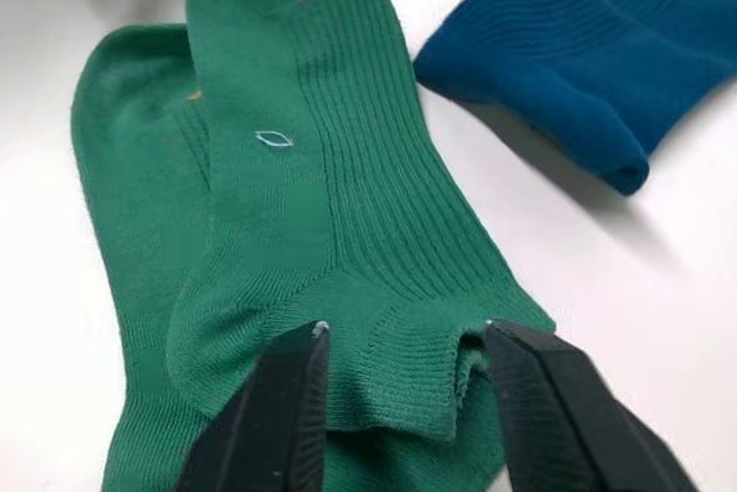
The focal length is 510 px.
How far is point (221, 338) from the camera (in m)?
0.127
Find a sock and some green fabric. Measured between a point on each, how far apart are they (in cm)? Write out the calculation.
Sock: pixel (602, 61), depth ≈ 18.3 cm
Green fabric: pixel (236, 239), depth ≈ 14.5 cm
Gap across the image ≈ 14.3 cm
Depth gap = 18.3 − 14.5 = 3.8 cm
Total distance = √(gap across the image² + depth gap²) = √(14.3² + 3.8²) = 14.8 cm
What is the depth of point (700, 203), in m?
0.164
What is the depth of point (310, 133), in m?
0.171
